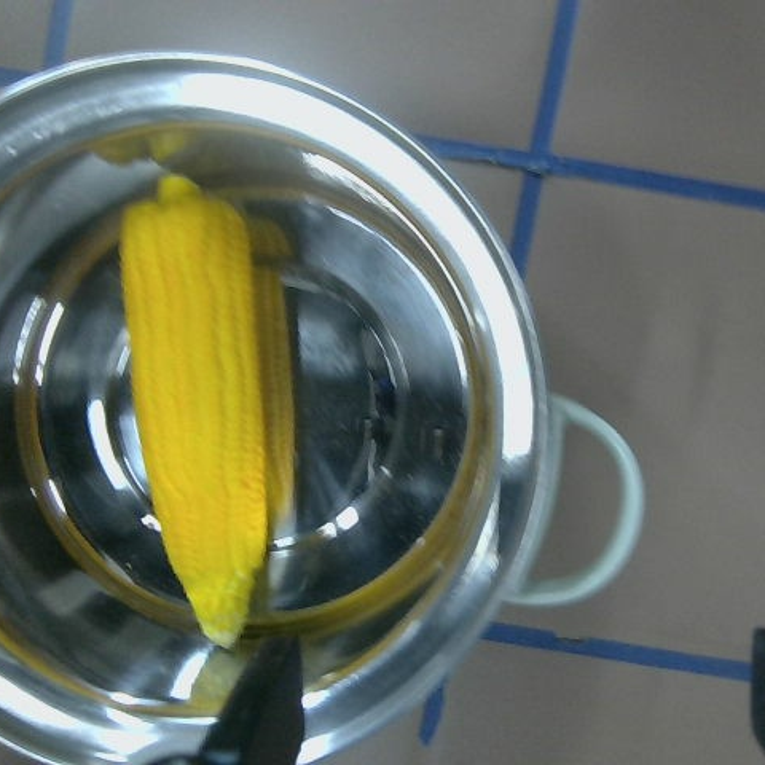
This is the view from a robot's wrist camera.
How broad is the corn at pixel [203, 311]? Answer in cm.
6.4 centimetres.

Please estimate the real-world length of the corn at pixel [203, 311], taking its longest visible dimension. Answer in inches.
7.2 inches.

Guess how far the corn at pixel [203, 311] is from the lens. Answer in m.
0.282 metres.

